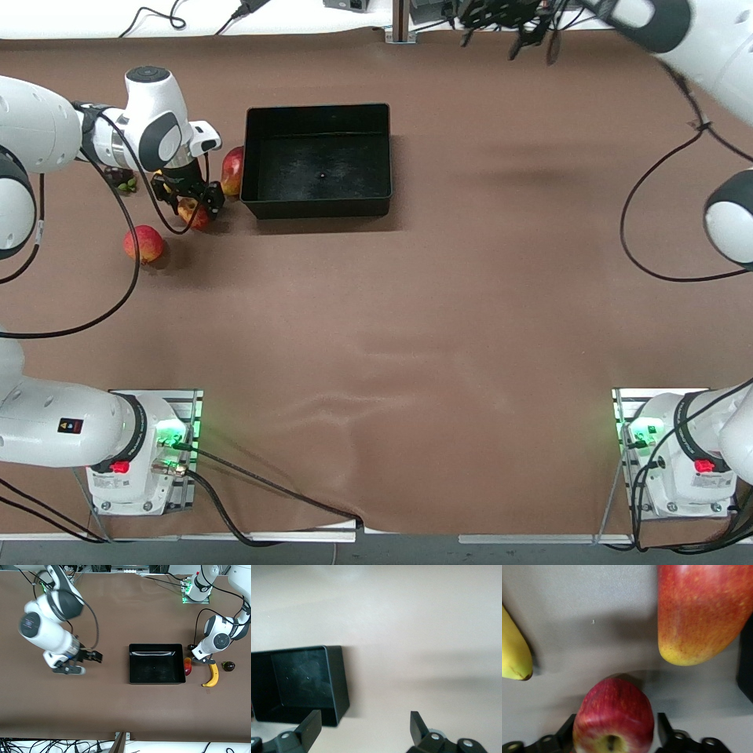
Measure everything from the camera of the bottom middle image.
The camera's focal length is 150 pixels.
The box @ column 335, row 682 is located 0.28 m from the end effector's fingertips.
